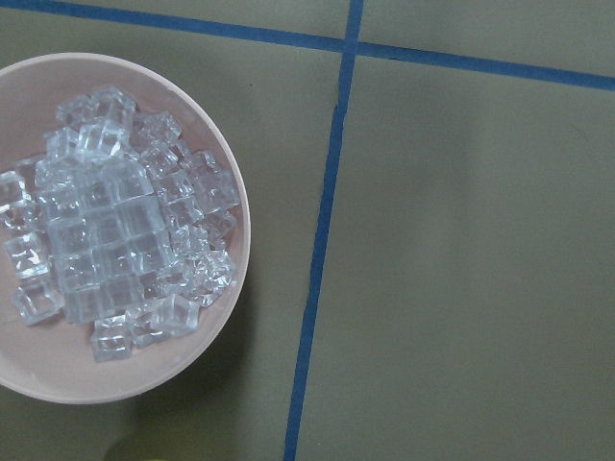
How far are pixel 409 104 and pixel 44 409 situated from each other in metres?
0.377

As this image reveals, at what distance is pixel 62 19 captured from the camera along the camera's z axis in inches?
13.60

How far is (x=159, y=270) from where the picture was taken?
0.981 feet

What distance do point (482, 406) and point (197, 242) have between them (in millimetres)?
255

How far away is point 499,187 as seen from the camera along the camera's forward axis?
34.3 centimetres

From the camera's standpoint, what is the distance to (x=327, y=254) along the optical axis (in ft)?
1.141

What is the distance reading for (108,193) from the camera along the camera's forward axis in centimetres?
29.0

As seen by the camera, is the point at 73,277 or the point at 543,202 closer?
the point at 73,277

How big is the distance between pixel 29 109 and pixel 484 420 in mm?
397

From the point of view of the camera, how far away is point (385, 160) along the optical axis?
344 millimetres

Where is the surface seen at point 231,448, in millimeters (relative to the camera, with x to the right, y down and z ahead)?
(-62, 175, 355)

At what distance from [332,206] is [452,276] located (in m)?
0.108

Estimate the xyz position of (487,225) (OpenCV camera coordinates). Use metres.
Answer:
(0.139, -0.003, 0.344)

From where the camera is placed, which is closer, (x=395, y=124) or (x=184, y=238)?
(x=184, y=238)

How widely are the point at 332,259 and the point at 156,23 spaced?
0.752 feet

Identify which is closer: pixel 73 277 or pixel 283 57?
pixel 73 277

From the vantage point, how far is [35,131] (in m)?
0.302

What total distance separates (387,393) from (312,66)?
0.859 ft

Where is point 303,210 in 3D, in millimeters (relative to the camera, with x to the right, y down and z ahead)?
(-4, -14, 347)

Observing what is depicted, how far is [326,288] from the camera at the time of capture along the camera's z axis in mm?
349

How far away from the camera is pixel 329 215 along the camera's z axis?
34.6cm
